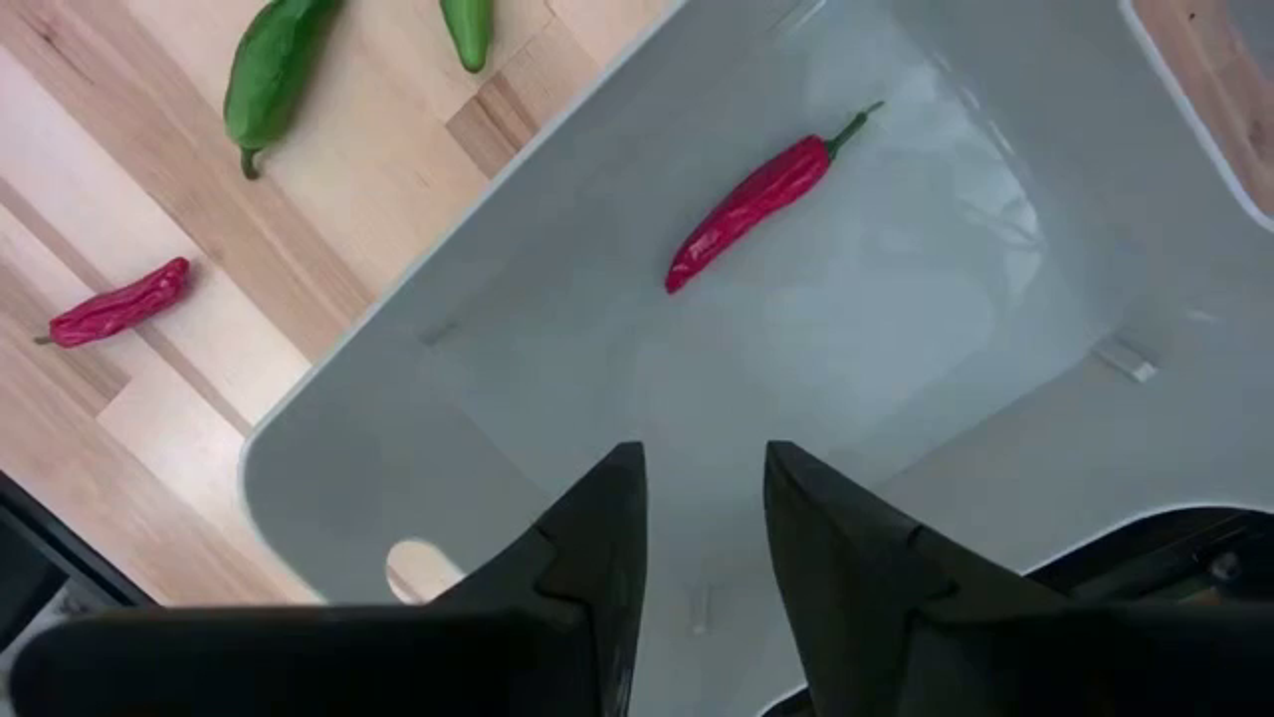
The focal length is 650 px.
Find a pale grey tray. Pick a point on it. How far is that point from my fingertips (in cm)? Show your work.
Where the fingertips would meet: at (707, 474), depth ~ 10.9 cm
Pale grey tray: at (956, 379), depth ~ 18.3 cm
Ahead = object depth - fingertip depth = 18.3 - 10.9 = 7.4 cm
Right of the fingertips ~ 7.8 cm
Down from the fingertips ~ -1.4 cm
Distance = sqrt(ahead**2 + right**2 + down**2) = sqrt(7.4**2 + 7.8**2 + (-1.4)**2) = 10.8 cm
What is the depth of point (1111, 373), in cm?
16.7
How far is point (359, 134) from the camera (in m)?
0.184
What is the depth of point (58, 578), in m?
0.265
